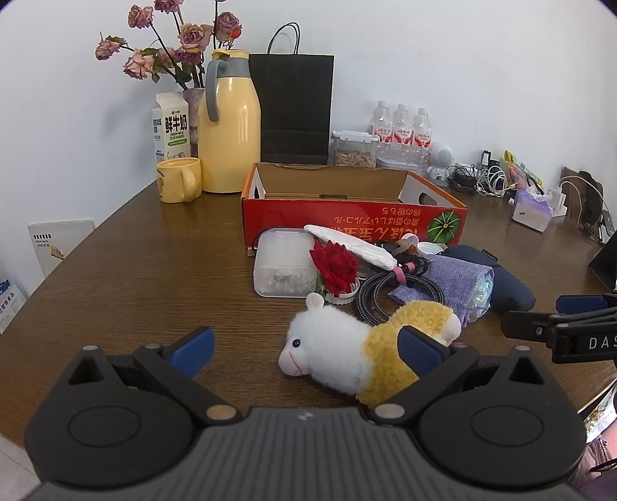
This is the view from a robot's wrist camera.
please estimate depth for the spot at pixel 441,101 Maybe 736mm.
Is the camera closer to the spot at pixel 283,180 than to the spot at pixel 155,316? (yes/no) No.
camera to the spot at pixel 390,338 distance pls Roughly 174mm.
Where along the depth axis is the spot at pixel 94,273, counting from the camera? The spot at pixel 94,273 sits about 309mm away.
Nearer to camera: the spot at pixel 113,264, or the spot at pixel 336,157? It's the spot at pixel 113,264.
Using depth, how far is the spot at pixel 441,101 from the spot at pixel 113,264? Just about 939mm.
